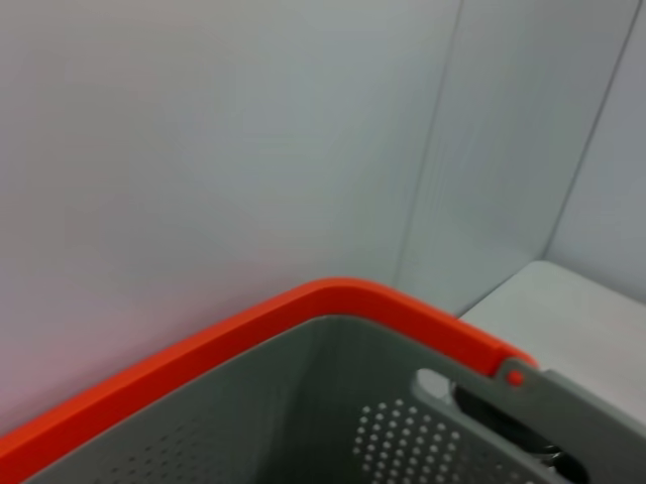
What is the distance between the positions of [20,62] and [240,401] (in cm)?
22.3

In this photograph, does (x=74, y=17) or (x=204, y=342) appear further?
(x=204, y=342)

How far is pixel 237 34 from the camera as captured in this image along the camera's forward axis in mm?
290

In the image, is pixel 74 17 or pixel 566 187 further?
pixel 566 187

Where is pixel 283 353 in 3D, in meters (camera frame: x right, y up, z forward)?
(-0.021, -0.066, 0.379)

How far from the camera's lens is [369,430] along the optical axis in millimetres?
426

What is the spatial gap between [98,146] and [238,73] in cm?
7.8

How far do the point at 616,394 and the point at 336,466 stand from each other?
0.33m

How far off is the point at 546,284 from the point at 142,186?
0.61 metres

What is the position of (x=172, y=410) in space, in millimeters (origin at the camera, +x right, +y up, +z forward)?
(-76, -87, 325)

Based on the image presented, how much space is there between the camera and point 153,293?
0.33 m

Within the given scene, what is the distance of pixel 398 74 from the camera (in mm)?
398

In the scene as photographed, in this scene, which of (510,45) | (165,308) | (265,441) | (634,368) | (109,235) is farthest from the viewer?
(634,368)

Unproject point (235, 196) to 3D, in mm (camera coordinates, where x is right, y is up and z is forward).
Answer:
(-45, 28, 339)

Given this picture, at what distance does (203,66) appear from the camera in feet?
0.93

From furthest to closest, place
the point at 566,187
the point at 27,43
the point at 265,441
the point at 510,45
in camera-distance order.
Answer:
the point at 566,187, the point at 510,45, the point at 265,441, the point at 27,43

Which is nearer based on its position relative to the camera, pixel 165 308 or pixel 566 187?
pixel 165 308

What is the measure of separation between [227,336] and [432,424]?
15.1 cm

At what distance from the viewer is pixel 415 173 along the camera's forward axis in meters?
0.48

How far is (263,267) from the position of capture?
1.273 ft

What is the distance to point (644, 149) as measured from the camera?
0.72 meters

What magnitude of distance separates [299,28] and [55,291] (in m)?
0.17

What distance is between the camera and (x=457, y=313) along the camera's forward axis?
0.69 m
